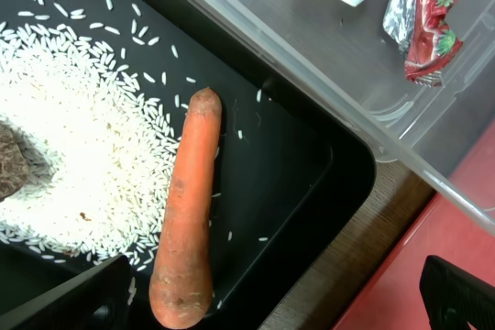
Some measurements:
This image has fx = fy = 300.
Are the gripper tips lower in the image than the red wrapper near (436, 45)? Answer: yes
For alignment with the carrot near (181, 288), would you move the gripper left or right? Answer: left
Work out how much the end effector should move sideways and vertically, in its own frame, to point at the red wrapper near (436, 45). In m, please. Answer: right 0.087 m / up 0.060 m
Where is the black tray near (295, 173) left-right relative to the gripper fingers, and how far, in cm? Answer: right 1.1 cm
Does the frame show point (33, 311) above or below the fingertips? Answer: below
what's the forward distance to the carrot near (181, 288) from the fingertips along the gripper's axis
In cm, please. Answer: approx. 5.2 cm
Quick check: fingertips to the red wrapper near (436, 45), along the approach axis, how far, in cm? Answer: approx. 10.5 cm
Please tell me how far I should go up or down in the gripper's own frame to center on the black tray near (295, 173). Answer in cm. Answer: down 2.1 cm
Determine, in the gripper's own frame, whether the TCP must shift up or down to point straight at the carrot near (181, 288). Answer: down
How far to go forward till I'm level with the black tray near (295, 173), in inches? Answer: approx. 4.2 in
